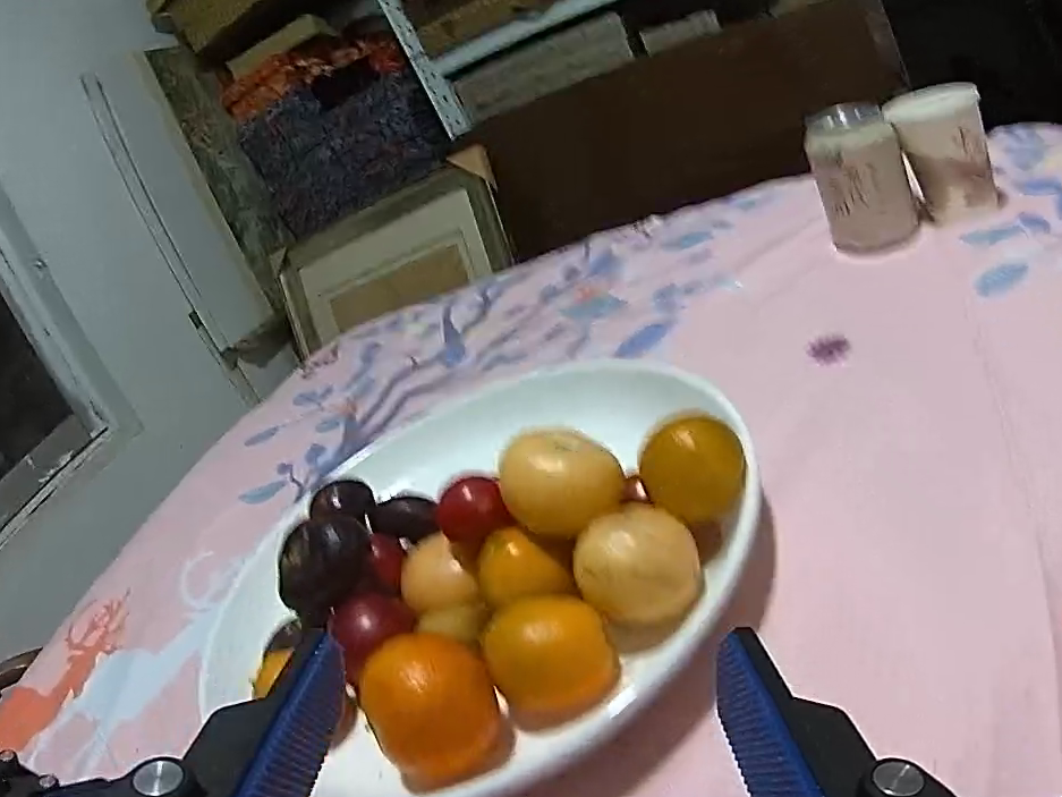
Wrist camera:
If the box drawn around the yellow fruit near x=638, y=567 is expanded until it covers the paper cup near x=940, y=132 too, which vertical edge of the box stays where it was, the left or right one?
left
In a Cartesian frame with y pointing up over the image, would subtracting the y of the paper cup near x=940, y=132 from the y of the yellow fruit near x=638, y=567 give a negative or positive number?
negative
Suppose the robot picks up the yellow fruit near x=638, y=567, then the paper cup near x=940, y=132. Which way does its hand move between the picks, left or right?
right
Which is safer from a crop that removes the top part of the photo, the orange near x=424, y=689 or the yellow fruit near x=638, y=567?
the orange
